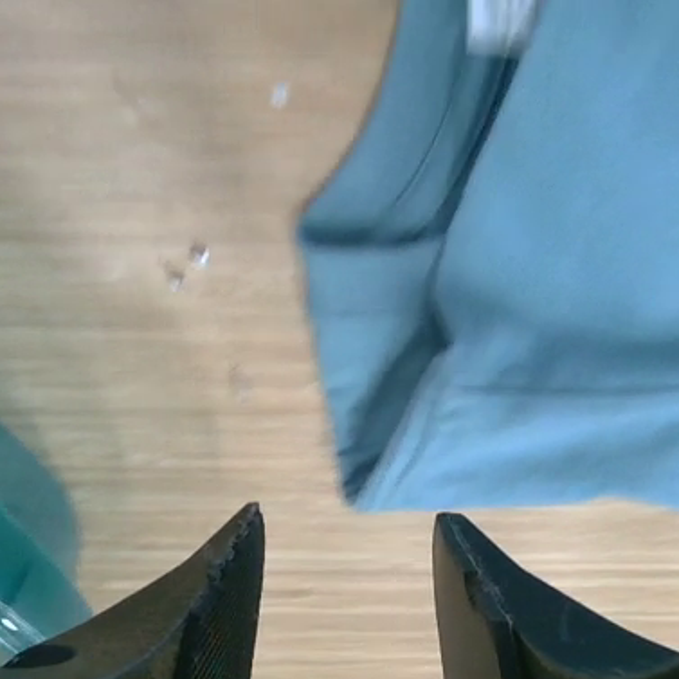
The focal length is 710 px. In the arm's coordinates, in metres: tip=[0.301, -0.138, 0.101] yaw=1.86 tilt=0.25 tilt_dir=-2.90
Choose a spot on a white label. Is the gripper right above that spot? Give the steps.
White label: at (501, 22)
Where the gripper would land: (352, 332)
Error right in the picture: about 0.033 m
Error up in the picture: about 0.085 m
Picture right, in the arm's axes = (cos(yaw), sin(yaw)) = (cos(1.86), sin(1.86)) = (-0.285, 0.958)
Picture up, in the arm's axes = (-sin(yaw), cos(yaw)) = (-0.958, -0.285)
Move = error right * picture right + error up * picture up = 0.033 * (-0.285, 0.958) + 0.085 * (-0.958, -0.285) = (-0.091, 0.007) m
Goal = tip + move = (0.301, -0.138) + (-0.091, 0.007) = (0.210, -0.131) m
Length of the move = sqrt((-0.091)^2 + 0.007^2) = 0.091 m
Lined up (within 0.02 m)? 0.091 >= 0.02, so no
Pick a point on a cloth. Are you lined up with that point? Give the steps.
Cloth: at (629, 258)
Where the gripper would land: (352, 332)
Error right in the picture: about 0.078 m
Error up in the picture: about 0.026 m
Picture right, in the arm's axes = (cos(yaw), sin(yaw)) = (cos(1.86), sin(1.86)) = (-0.285, 0.958)
Picture up, in the arm's axes = (-sin(yaw), cos(yaw)) = (-0.958, -0.285)
Move = error right * picture right + error up * picture up = 0.078 * (-0.285, 0.958) + 0.026 * (-0.958, -0.285) = (-0.047, 0.067) m
Goal = tip + move = (0.301, -0.138) + (-0.047, 0.067) = (0.254, -0.071) m
Length of the move = sqrt((-0.047)^2 + 0.067^2) = 0.082 m
Lined up (within 0.02 m)? 0.082 >= 0.02, so no
